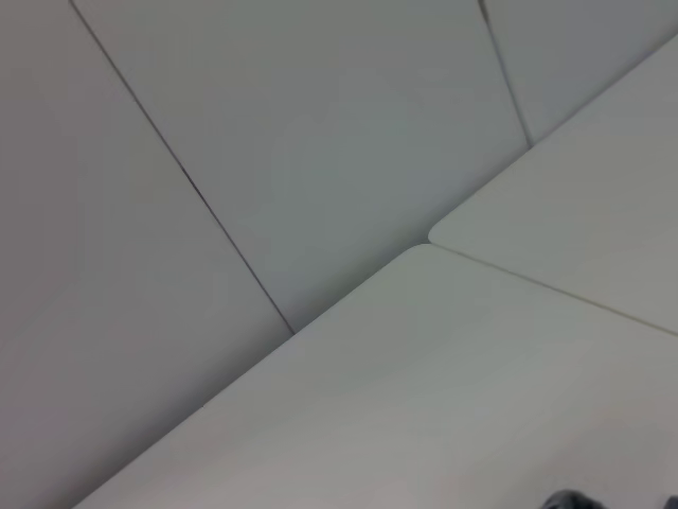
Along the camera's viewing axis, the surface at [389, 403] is 576 millimetres out.
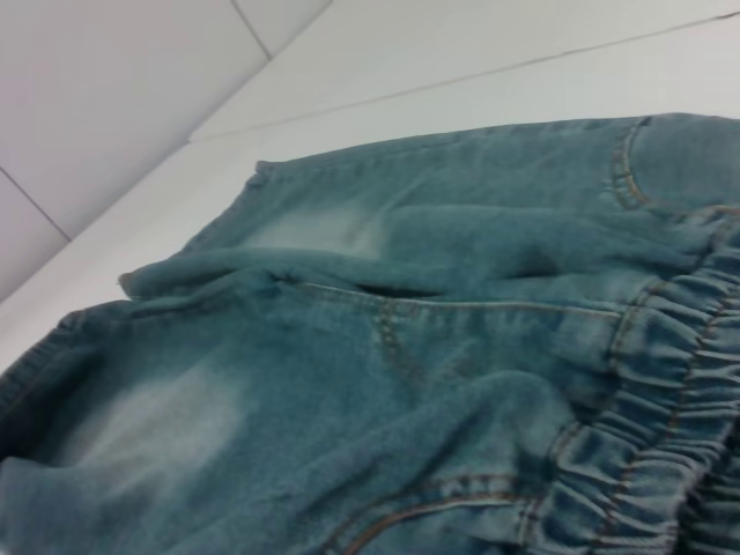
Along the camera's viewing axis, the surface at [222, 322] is 453 millimetres out.
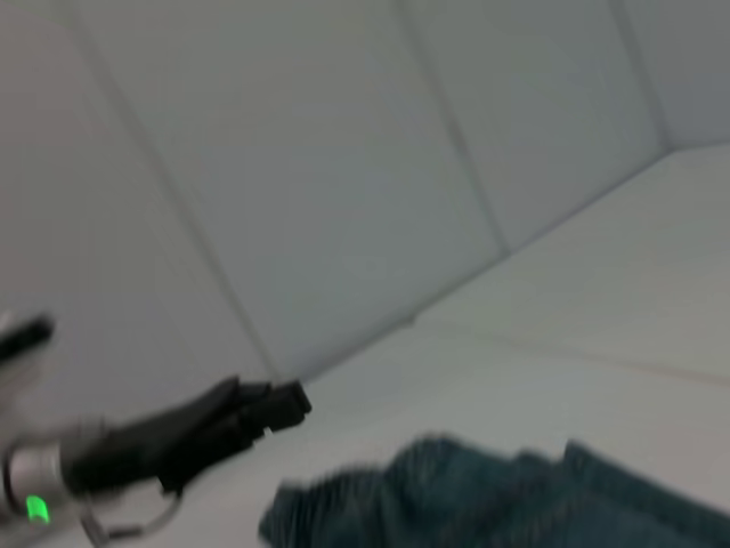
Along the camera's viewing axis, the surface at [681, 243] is 805 millimetres out.
